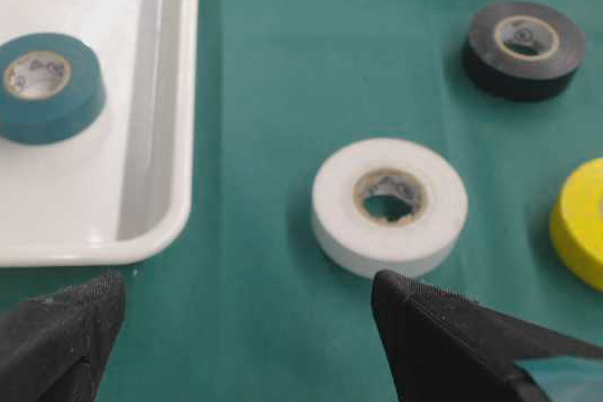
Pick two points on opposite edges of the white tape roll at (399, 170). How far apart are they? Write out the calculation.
True size ≈ 7.5 cm
Edge pixels: (312, 208), (466, 208)
Size in pixels = 466 - 312 = 154 px
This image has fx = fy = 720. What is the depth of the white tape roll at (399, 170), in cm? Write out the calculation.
Depth = focal length × true size / size in pixels = 720 × 7.5 / 154 = 35.1 cm
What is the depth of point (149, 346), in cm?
33.6
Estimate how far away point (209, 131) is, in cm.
40.4
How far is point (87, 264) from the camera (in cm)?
32.0
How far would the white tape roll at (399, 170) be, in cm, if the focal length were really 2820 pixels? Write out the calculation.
Depth = focal length × true size / size in pixels = 2820 × 7.5 / 154 = 137.3 cm
